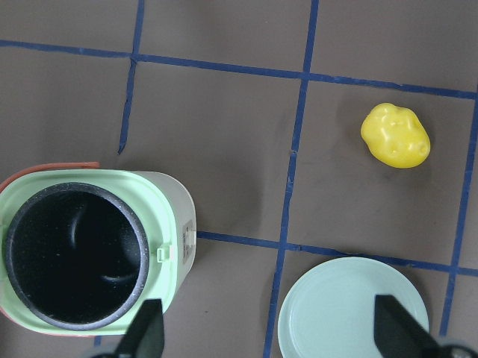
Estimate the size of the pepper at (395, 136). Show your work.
Real size ≈ 9.1 cm
Edges: (377, 106), (413, 166)
Size in the image = √((413 − 377)² + (166 − 106)²) = 70 px
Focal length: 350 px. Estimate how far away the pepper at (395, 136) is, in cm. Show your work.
Distance = focal length × real size ÷ size in the image = 350 × 9.1 ÷ 70 = 45.5 cm
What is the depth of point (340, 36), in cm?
47.8
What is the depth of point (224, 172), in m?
0.49
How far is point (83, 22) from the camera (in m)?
0.50
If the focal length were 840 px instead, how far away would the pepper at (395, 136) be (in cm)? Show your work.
Distance = focal length × real size ÷ size in the image = 840 × 9.1 ÷ 70 = 109.2 cm
